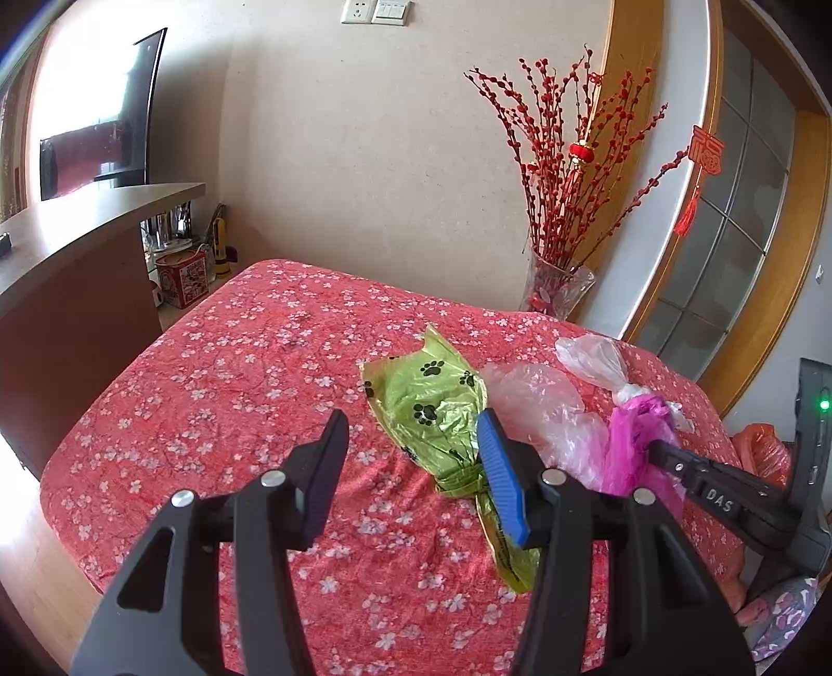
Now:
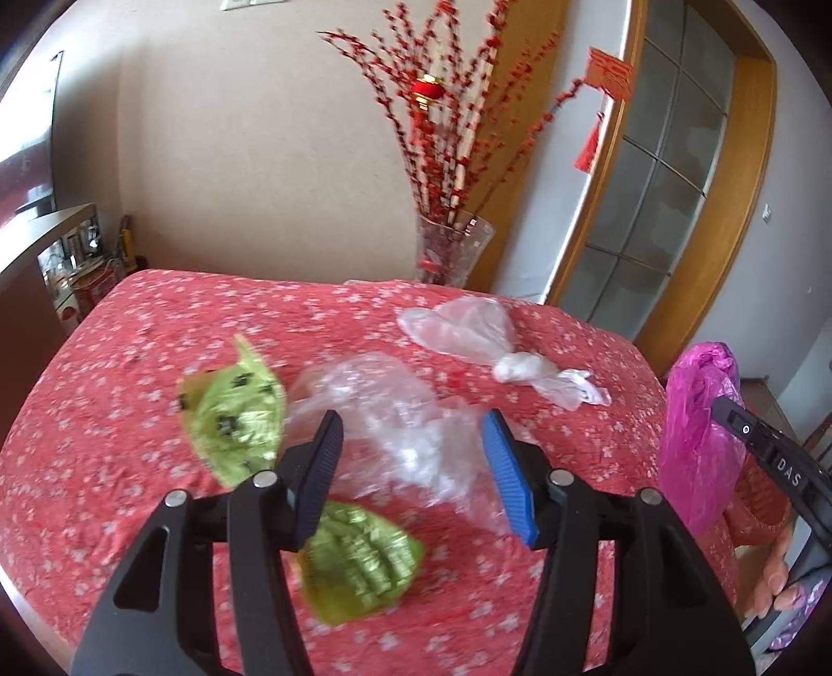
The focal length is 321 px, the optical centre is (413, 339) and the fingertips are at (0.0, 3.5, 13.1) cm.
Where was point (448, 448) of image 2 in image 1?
[593, 446]
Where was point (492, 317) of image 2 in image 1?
[610, 353]
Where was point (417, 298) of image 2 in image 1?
[552, 330]
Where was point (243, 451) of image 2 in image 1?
[444, 440]
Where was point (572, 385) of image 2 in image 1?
[669, 413]
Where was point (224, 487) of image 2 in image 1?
[427, 475]
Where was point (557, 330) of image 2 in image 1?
[652, 371]
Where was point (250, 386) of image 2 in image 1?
[446, 375]
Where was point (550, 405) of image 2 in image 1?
[651, 429]
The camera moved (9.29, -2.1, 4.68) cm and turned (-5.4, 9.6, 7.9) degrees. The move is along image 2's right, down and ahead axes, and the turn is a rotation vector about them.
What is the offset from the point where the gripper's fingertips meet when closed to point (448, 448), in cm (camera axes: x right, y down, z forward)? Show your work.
In image 1: (593, 446)
Lens distortion: too large to triangulate
Depth by eye ≈ 18.0 cm
Right of the camera ≈ 2.1 cm
Down from the camera ≈ 6.4 cm
Offset = (right, down, depth) - fingertips = (2.1, 6.4, 18.0) - (0.0, 3.5, 13.1) = (2.1, 2.9, 4.9) cm
Between the fingers? no
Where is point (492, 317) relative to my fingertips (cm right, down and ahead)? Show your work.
In image 1: (610, 353)
Lens distortion: too large to triangulate
Depth by eye ≈ 30.2 cm
Right of the camera ≈ 7.6 cm
Down from the camera ≈ -2.2 cm
Offset = (right, down, depth) - fingertips = (7.6, -2.2, 30.2) - (0.0, 3.5, 13.1) = (7.6, -5.7, 17.1) cm
Between the fingers? no
